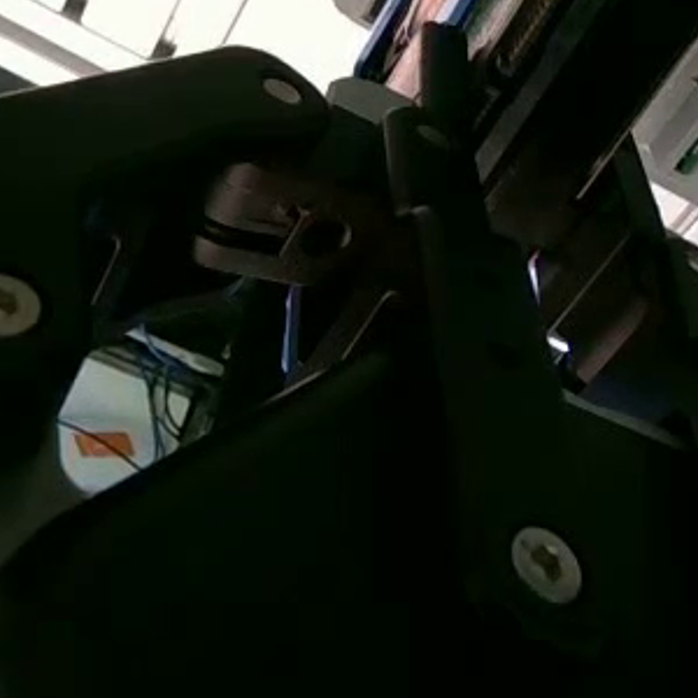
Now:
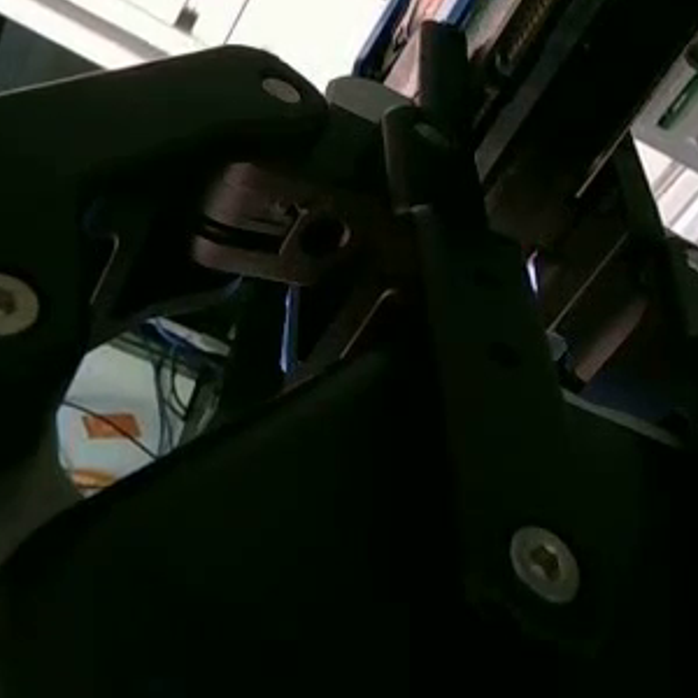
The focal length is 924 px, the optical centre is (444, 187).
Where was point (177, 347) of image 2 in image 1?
[170, 366]
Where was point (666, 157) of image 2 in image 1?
[684, 200]
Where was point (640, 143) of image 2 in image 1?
[655, 184]
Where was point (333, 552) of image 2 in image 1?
on the gripper
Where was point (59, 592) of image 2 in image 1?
on the gripper
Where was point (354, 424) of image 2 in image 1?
on the gripper
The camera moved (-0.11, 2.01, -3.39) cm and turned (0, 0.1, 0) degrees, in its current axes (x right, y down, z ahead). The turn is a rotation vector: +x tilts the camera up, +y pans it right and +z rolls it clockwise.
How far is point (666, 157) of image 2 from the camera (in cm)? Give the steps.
Match in image 1: (684, 200)
Lens distortion: small
Without the rotation = (684, 200) rotated by (0, -0.1, 0) degrees = (682, 200)
Disparity in y = 200 − 157 = 43 px
Pixels from centre = 200 − 187 = 13 px
Depth = (focal length × move down − pixels from centre × move ahead) / disparity = (924 × 2.01 − 13 × (-3.39)) / 43 = (1857.24 − (-44.07)) / 43 = 1901.31 / 43 = 44.2 cm
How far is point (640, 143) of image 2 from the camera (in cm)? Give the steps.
Match in image 1: (655, 184)
Lens distortion: small
Without the rotation = (655, 184) rotated by (0, -0.1, 0) degrees = (653, 184)
Disparity in y = 184 − 143 = 41 px
Pixels from centre = 184 − 187 = -3 px
Depth = (focal length × move down − pixels from centre × move ahead) / disparity = (924 × 2.01 − (-3) × (-3.39)) / 41 = (1857.24 − 10.17) / 41 = 1847.07 / 41 = 45.1 cm
